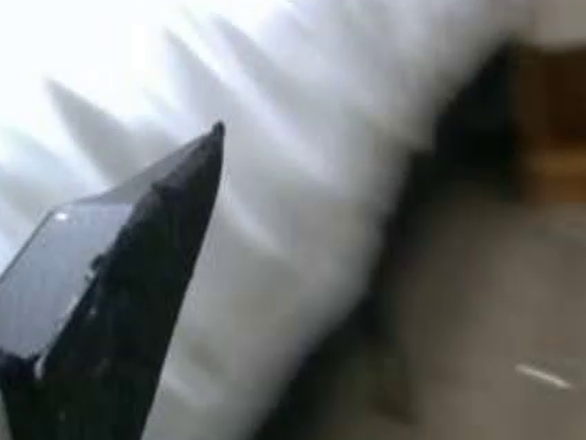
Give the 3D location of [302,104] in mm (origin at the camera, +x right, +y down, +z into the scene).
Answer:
(9, -69, 544)

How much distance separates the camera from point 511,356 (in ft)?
3.40

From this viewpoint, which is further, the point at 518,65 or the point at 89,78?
the point at 518,65

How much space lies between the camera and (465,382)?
1.02 metres

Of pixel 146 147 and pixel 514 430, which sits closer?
pixel 146 147

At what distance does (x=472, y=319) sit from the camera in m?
1.14

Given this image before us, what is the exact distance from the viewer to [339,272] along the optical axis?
61.4cm

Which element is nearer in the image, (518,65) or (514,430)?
(514,430)

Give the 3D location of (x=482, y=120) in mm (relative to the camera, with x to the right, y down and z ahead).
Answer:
(461, -183, 1598)

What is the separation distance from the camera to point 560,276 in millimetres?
1183

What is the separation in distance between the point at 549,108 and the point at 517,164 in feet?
0.44

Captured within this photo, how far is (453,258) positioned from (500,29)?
35.4 cm

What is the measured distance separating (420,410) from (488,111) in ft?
2.48

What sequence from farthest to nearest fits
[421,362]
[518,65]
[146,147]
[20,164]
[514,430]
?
[518,65]
[421,362]
[514,430]
[146,147]
[20,164]

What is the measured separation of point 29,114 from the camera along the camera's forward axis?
359 mm

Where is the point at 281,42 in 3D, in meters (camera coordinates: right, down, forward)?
(-0.007, -0.104, 0.534)

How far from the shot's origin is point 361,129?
646 millimetres

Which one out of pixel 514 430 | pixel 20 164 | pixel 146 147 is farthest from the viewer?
pixel 514 430

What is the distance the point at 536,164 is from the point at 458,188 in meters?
0.22

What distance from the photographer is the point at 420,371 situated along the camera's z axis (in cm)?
106.9

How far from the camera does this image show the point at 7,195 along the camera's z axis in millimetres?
341

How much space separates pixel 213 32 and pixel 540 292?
0.86 metres

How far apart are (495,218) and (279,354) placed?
991mm
